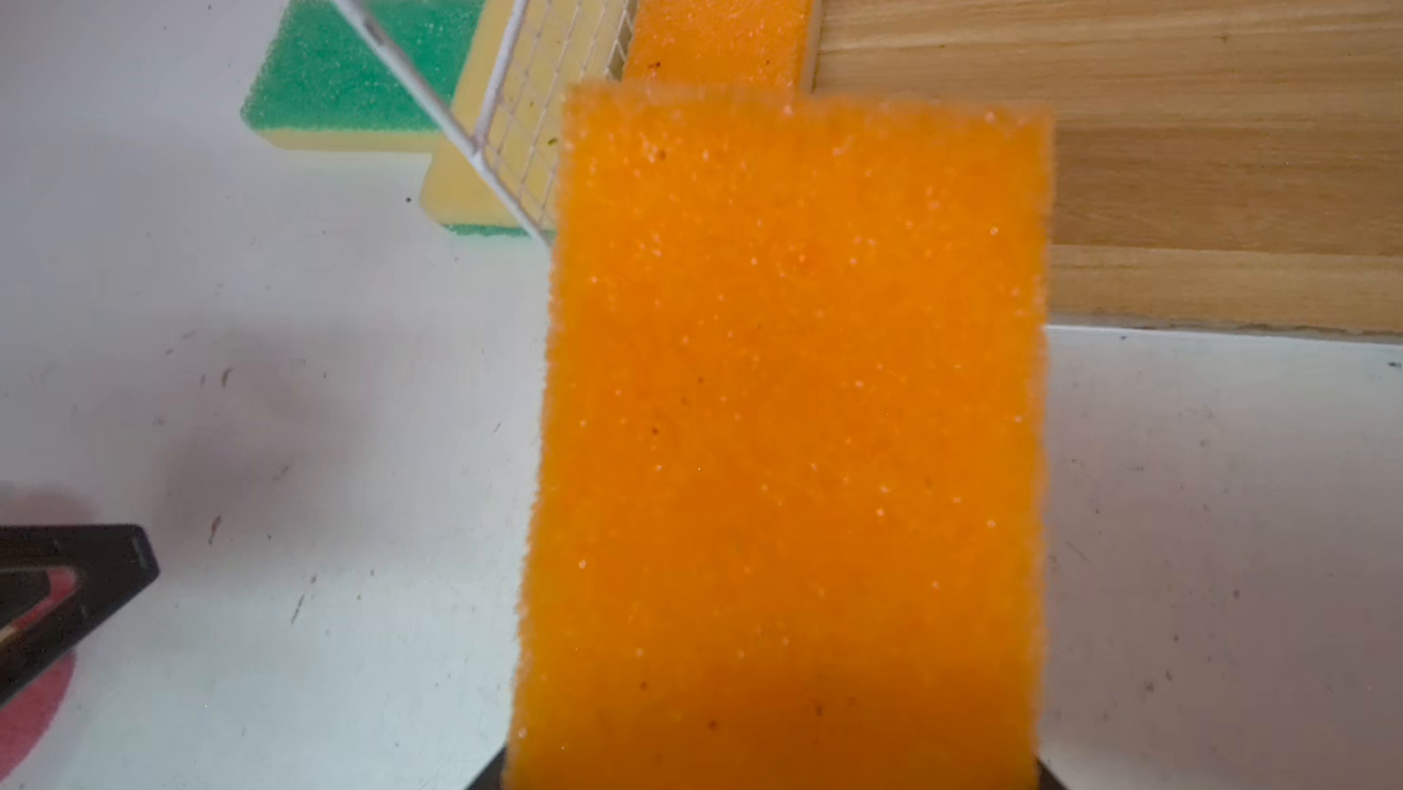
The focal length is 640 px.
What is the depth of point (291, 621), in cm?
24.0
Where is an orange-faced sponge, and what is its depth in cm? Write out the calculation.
Position in the image: (772, 769)
Endpoints: (531, 531), (1042, 538)
Size in the image = √((1042 - 531)² + (538 - 531)²) = 511 px
Physical size ≈ 6.7 cm
Distance = focal length · physical size / size in the image = 640 · 6.7 / 511 = 8.4 cm
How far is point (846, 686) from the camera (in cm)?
8.0
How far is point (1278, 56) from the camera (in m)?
0.206
